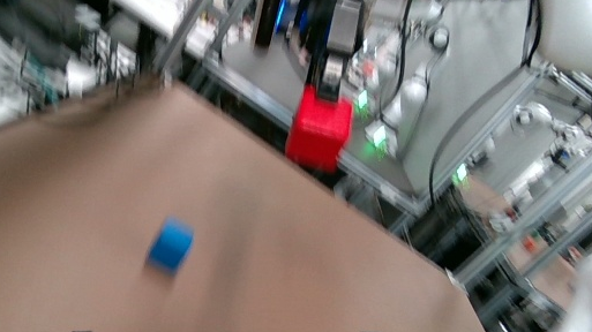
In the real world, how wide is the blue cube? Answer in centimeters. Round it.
5 centimetres

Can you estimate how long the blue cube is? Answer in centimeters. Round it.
8 centimetres

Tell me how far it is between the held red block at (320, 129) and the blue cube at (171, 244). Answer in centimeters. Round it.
39 centimetres

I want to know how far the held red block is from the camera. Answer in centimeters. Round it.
34 centimetres

